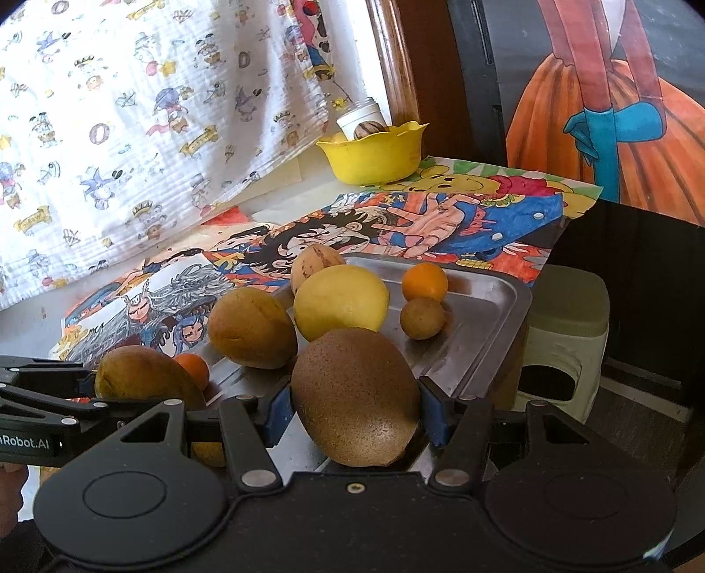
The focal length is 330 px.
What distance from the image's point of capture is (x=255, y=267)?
0.37 metres

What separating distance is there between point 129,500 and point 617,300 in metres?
0.96

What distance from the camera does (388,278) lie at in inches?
10.91

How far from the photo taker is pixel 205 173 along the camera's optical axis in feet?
1.53

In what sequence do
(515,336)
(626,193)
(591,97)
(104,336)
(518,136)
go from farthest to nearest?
(518,136) > (626,193) > (591,97) > (104,336) > (515,336)

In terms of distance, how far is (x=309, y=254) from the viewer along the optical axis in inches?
9.70

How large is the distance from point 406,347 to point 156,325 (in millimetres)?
250

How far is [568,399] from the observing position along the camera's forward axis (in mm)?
636

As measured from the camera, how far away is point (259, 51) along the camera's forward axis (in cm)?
45.8

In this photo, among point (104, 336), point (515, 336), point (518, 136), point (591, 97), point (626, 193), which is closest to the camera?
point (515, 336)

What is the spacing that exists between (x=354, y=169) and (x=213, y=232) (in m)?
0.27

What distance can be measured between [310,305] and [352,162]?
41.3 cm

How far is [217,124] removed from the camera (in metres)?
0.45

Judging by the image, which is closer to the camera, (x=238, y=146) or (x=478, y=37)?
(x=238, y=146)

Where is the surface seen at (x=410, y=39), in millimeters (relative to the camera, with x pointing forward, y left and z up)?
(522, -114, 560)

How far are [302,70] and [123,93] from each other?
0.34 meters

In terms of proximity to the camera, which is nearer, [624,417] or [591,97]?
[591,97]

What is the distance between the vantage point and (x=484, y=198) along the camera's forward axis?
0.34 metres

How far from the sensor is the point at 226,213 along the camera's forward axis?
0.55 metres

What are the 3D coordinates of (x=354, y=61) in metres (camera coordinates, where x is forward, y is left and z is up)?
(0.605, 0.004, 0.554)

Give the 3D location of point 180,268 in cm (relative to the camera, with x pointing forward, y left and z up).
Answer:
(37.0, 22.0, 4.5)

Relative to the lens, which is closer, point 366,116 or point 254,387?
point 254,387

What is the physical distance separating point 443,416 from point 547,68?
2.621ft
